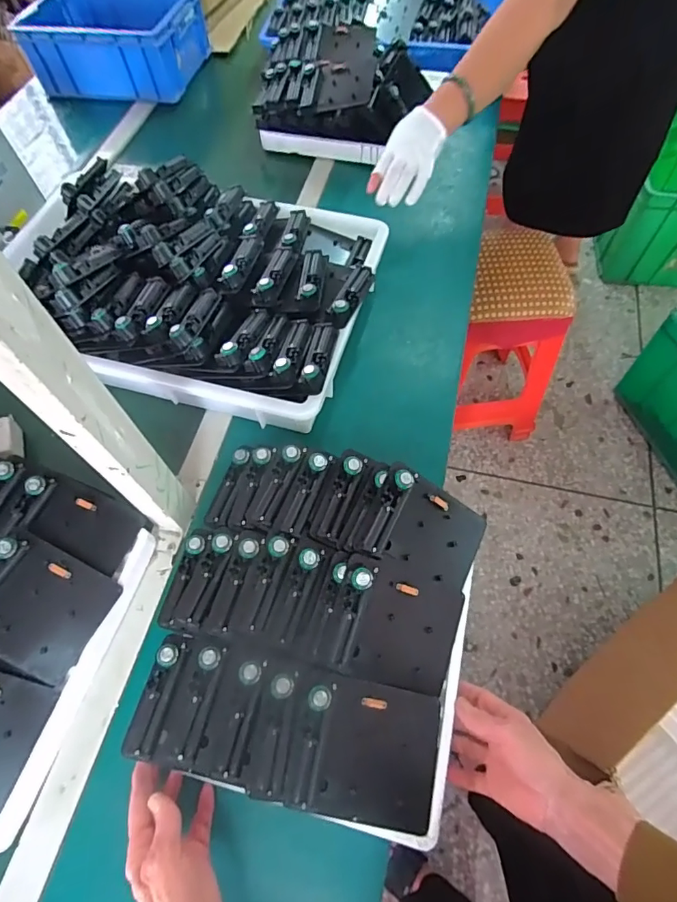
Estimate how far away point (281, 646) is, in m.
0.451
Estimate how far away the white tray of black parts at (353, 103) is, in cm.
92.8
